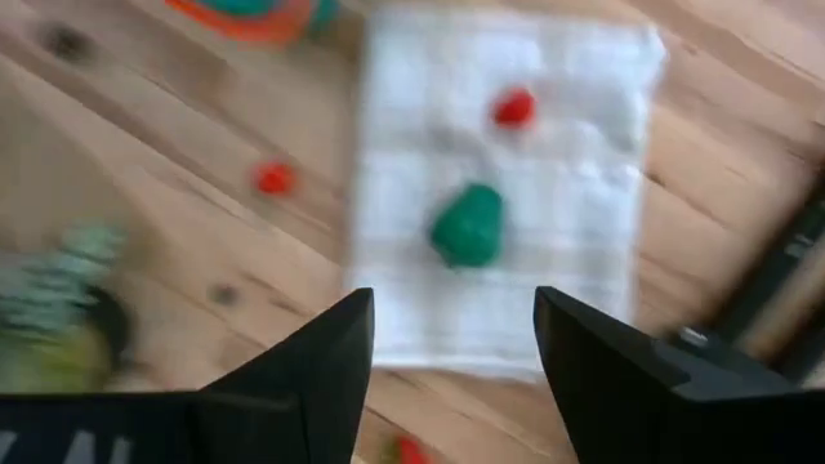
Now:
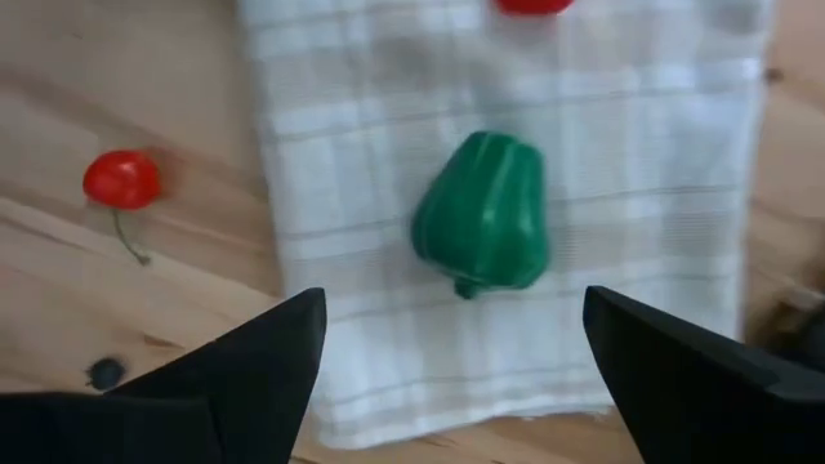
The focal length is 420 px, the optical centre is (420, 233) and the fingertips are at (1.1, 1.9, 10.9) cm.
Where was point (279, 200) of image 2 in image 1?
[357, 207]
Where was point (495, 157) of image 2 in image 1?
[482, 199]
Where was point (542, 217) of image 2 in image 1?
[499, 232]
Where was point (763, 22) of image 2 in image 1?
[637, 148]
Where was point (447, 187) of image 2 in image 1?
[452, 210]
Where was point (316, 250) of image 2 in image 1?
[371, 238]
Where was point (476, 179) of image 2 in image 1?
[471, 210]
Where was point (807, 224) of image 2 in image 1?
[678, 275]
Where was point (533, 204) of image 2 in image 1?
[498, 228]
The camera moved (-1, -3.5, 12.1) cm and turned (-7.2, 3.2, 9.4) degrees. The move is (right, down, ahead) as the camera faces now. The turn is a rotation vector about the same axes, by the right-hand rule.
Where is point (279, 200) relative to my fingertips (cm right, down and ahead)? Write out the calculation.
In image 1: (357, 207)
Lens distortion: small
Without the rotation = (357, 207) rotated by (7.2, -3.2, -9.4) degrees = (324, 166)
Disparity in x = 324 - 279 = 45 px
Pixels from centre = 324 - 420 = -96 px
Depth = (focal length * move right - pixels from centre * move ahead) / disparity = (420 * (-1) - (-96) * 12.1) / 45 = (-420 - (-1161.6)) / 45 = 741.6 / 45 = 16.5 cm
Right of the camera = (x - centre x) * depth / focal length = (279 - 420) * 16.5 / 420 = -5.5 cm
Down from the camera = (y - centre y) * depth / focal length = (200 - 233) * 16.5 / 420 = -1.3 cm
Offset = (right, down, depth) - fingertips = (-5.5, -1.3, 16.5) - (1.1, 1.9, 10.9) = (-6.6, -3.2, 5.6) cm
If I closed now, would that point be between the fingertips? no
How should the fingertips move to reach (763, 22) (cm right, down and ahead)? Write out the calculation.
In image 1: (637, 148)
Lens distortion: small
Without the rotation = (637, 148) rotated by (7.2, -3.2, -9.4) degrees = (595, 61)
Disparity in x = 595 - 763 = -168 px
Pixels from centre = 595 - 420 = 175 px
Depth = (focal length * move right - pixels from centre * move ahead) / disparity = (420 * (-1) - 175 * 12.1) / (-168) = (-420 - 2117.5) / (-168) = -2537.5 / (-168) = 15.1 cm
Right of the camera ≈ 12.5 cm
Down from the camera ≈ -7.7 cm
Offset = (right, down, depth) - fingertips = (12.5, -7.7, 15.1) - (1.1, 1.9, 10.9) = (11.4, -9.6, 4.2) cm
If I closed now, would that point be between the fingertips? no
